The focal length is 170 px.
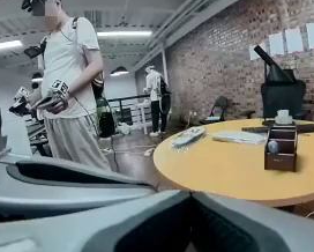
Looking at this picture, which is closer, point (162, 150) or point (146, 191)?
point (146, 191)

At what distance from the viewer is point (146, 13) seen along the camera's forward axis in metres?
3.753

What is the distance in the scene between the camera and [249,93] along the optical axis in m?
2.452

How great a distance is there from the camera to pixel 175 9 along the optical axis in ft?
9.966

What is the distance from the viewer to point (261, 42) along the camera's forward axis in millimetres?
1993

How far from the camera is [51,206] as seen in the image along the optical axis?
76 mm

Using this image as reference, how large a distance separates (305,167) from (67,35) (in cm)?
146.2

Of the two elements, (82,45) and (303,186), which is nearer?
(303,186)

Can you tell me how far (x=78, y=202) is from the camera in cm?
8.2

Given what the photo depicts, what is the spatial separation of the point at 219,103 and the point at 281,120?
2196 mm

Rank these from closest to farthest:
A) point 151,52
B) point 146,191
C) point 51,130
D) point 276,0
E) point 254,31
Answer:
point 146,191 → point 51,130 → point 276,0 → point 254,31 → point 151,52

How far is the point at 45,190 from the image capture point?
8.1cm

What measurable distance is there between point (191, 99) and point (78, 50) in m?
3.502

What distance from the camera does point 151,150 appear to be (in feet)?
10.745

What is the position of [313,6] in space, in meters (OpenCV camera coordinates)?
(1.681, -1.307, 1.156)

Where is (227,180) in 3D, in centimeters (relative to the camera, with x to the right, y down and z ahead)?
(21.4, 17.6, 50.5)

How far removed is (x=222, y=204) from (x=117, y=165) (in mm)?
2852

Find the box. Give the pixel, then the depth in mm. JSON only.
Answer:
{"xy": [282, 149], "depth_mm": 491}
